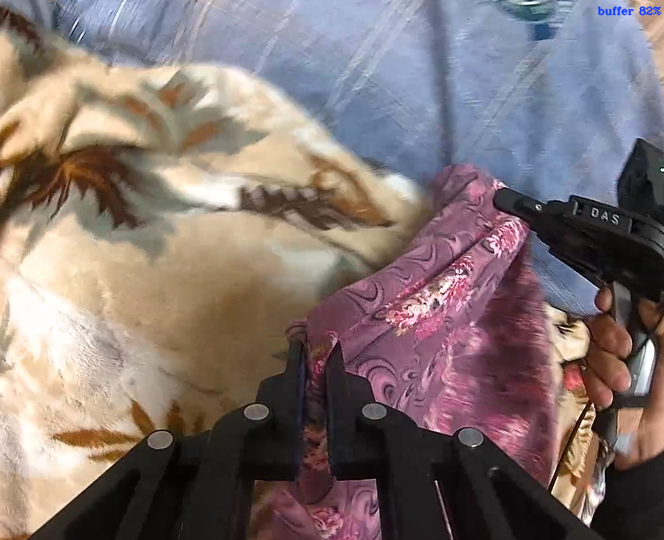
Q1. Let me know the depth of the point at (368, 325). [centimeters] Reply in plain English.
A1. About 13.1 cm from the camera.

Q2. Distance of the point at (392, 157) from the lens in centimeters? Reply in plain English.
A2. 29.5 cm or so.

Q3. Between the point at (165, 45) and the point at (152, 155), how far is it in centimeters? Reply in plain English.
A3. Roughly 14.8 cm in a straight line.

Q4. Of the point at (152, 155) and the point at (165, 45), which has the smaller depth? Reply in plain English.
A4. I'd say the point at (152, 155).

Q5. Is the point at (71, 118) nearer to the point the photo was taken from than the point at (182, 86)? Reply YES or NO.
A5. YES.

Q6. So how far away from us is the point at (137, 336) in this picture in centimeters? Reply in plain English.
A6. It's about 13.3 cm away.

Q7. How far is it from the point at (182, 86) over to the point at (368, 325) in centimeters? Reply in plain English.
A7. approx 20.7 cm

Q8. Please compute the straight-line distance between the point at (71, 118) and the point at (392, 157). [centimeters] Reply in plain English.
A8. I'd say 27.8 cm.

